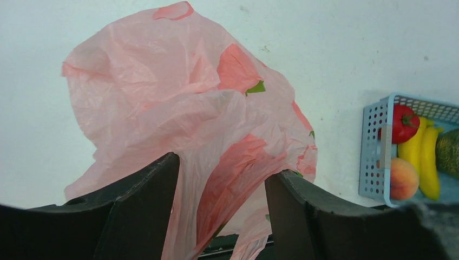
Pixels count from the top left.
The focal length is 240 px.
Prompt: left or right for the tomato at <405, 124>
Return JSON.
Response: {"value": "right"}

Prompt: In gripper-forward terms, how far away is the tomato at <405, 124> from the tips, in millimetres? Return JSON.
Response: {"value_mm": 211}

